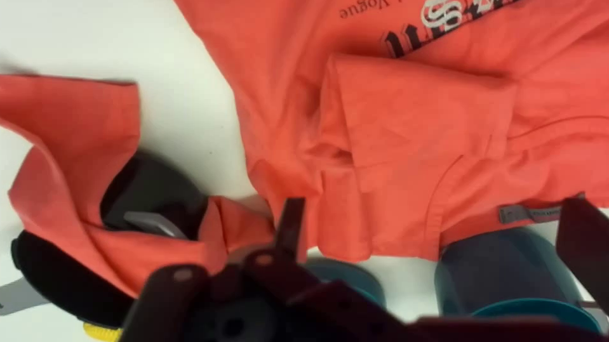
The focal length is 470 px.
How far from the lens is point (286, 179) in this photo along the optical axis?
35.6 cm

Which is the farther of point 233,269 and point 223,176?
point 223,176

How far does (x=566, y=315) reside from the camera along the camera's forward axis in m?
0.349

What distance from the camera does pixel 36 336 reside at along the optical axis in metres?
0.544

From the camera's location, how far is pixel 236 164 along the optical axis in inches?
14.68

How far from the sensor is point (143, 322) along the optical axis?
97 mm

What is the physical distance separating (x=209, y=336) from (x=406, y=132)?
225 mm

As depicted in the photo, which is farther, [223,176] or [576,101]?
[223,176]

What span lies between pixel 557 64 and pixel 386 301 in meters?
0.278

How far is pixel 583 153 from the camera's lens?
1.077ft

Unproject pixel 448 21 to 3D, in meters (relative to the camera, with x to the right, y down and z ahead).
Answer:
(0.090, -0.093, 0.283)

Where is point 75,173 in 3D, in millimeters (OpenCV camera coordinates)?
(-145, 1, 309)

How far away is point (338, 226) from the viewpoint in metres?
0.377

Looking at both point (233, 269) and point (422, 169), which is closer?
point (233, 269)

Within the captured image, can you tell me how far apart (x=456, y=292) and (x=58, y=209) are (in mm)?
281

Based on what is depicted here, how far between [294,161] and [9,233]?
0.283 m

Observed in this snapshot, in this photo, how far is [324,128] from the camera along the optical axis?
32.3cm

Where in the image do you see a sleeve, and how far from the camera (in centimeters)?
(425, 111), 29.7 centimeters
